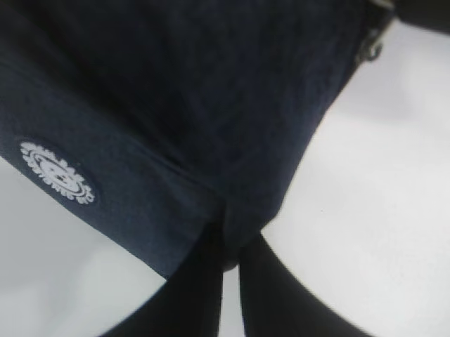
fingertip approach offset of the white round logo at (58, 173): 31 millimeters
gripper line to the white round logo at (58, 173), vertical (wrist cam): Up 19 millimeters
the white round logo at (58, 173) lateral offset from the jaws: Left 71 millimeters
